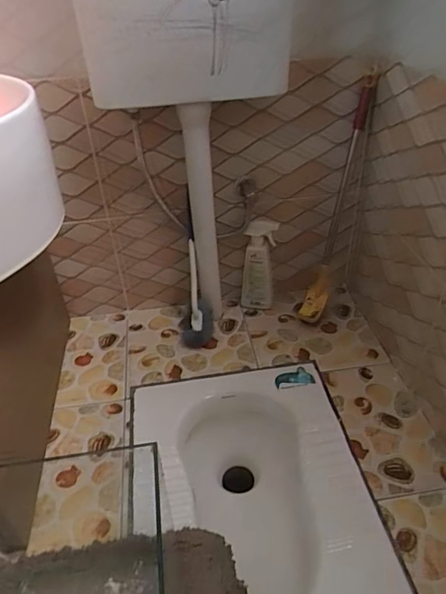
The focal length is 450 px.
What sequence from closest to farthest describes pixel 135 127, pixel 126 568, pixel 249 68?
pixel 126 568 → pixel 249 68 → pixel 135 127

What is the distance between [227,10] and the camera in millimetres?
722

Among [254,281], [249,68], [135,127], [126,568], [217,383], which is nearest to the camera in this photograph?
[126,568]

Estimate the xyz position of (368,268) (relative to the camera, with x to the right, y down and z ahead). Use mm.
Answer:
(353, -70, 1103)

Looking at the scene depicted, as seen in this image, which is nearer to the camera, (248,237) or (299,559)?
(299,559)

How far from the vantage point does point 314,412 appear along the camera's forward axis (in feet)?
3.032

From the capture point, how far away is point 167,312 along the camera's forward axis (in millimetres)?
1195

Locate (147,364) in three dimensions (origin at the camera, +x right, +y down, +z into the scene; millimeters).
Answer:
(-177, 157, 1058)

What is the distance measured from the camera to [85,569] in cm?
68.4

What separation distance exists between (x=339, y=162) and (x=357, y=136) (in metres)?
0.072

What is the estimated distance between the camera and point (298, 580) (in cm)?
70.1

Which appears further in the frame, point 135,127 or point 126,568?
point 135,127

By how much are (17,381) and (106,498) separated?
257mm

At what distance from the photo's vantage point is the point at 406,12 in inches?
34.28

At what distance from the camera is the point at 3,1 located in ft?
2.637

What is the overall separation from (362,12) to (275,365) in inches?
29.11

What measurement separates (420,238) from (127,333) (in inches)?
27.75

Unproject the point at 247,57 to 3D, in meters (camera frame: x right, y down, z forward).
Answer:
(0.042, -0.407, 0.771)

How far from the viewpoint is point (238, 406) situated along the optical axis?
0.991 metres

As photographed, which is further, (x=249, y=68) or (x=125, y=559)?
(x=249, y=68)

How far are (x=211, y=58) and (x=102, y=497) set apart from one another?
0.783 meters

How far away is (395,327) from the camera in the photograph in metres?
0.998

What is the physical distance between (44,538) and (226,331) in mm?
583
